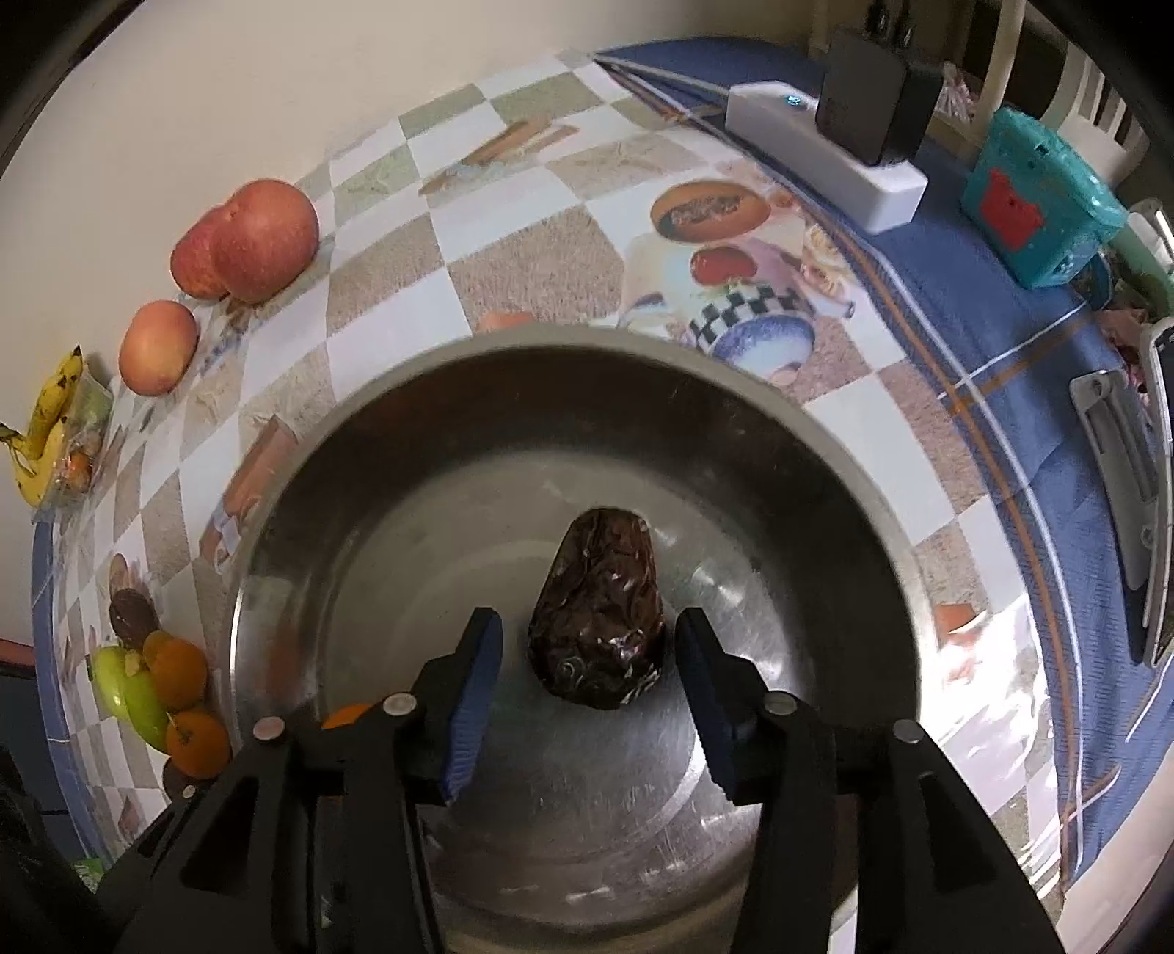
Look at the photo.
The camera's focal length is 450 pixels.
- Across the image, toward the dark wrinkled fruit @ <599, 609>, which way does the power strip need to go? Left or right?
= left
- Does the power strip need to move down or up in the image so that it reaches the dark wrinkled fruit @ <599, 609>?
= down
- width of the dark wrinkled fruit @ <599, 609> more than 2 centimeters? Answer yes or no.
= yes
